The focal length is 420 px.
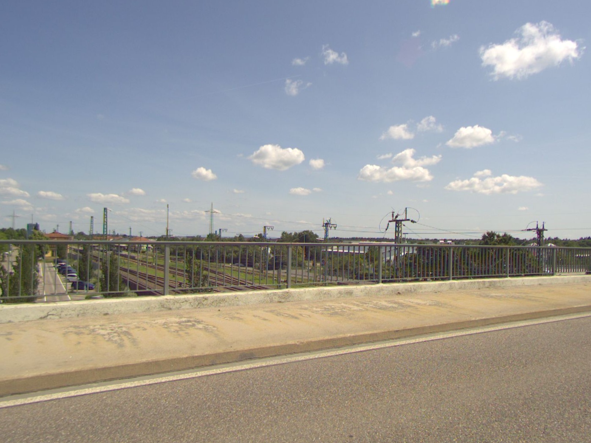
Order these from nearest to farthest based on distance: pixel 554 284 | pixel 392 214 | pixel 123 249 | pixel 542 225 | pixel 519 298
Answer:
pixel 123 249 < pixel 519 298 < pixel 554 284 < pixel 392 214 < pixel 542 225

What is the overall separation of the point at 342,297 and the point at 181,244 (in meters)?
3.50

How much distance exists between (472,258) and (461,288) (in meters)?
1.54

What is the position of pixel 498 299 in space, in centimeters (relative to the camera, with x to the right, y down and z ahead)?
(430, 160, 908)

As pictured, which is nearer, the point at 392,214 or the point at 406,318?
the point at 406,318

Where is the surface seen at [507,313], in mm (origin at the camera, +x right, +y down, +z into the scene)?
(3919, 1646, 7919)

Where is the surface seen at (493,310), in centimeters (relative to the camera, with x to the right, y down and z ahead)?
(360, 156, 775)

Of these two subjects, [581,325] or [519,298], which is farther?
[519,298]

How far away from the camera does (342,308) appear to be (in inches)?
294

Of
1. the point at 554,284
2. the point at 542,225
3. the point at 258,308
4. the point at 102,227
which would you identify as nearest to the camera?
the point at 258,308

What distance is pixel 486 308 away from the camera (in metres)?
7.98

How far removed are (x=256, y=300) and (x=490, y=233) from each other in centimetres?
7730

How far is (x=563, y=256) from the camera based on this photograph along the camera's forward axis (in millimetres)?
14387

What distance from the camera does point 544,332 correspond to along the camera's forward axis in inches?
265

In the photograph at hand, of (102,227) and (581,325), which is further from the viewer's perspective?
(102,227)

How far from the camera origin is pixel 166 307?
688cm

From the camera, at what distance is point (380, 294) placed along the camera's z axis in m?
9.18

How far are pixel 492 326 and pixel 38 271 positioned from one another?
23.8ft

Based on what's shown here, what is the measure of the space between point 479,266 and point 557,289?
6.23ft

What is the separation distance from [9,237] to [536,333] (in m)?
8.11

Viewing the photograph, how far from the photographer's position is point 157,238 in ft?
23.0

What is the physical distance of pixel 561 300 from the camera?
9143 mm

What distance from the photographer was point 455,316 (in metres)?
7.18
